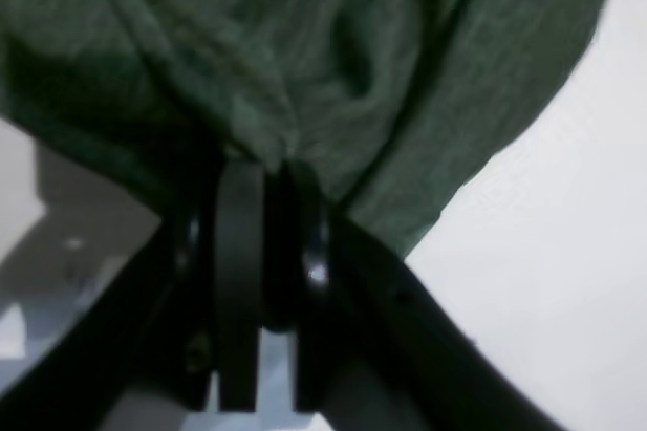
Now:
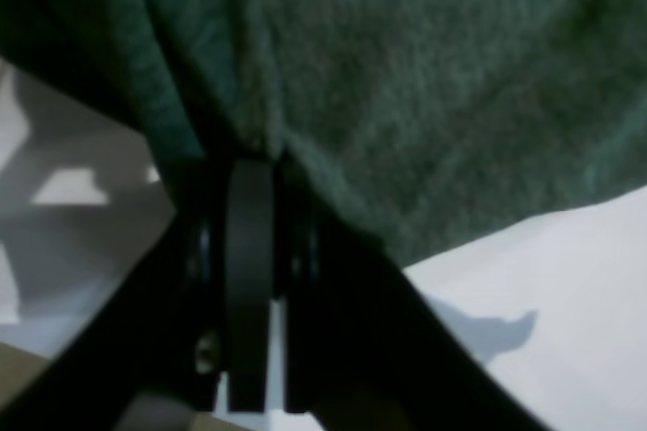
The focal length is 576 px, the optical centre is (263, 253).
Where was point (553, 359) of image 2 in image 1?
out of view
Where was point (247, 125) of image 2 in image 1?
moved
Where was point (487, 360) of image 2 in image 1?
out of view
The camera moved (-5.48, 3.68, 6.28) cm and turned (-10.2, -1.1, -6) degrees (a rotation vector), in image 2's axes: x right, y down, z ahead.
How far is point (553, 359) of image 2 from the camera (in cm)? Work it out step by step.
Same point in image 1: out of view, so can't triangulate
Estimated depth ≈ 16.7 cm
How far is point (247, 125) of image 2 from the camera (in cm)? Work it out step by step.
Same point in image 1: it moved, so can't triangulate
Estimated depth ≈ 11.1 cm
